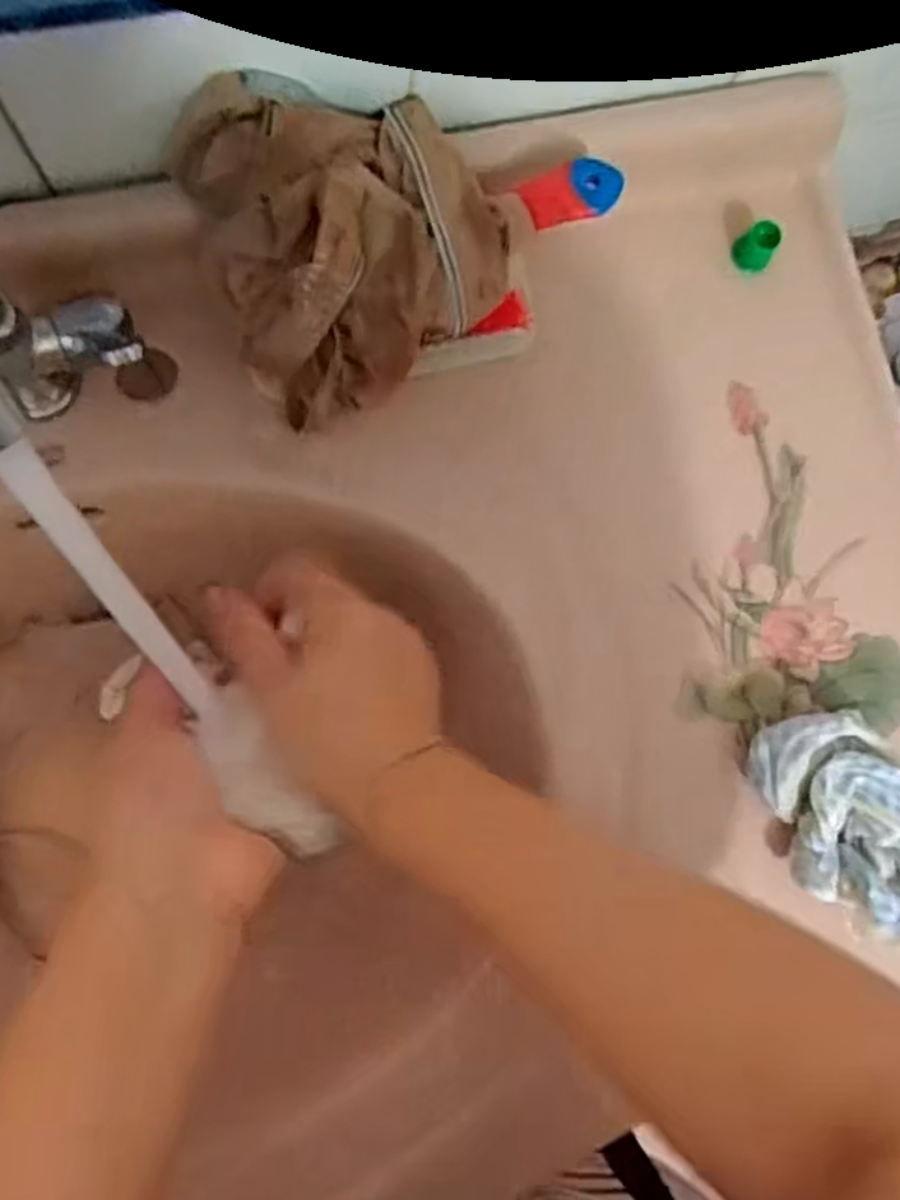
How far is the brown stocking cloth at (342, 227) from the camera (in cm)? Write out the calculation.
Edge pixels: (224, 71), (387, 395)
Actual size: about 14.6 cm
Apparent size = sqrt((387 - 224)^2 + (395 - 71)^2) = 363 px
Focal length: about 910 px
Distance from the camera = focal length * actual size / apparent size = 910 * 14.6 / 363 = 36.6 cm
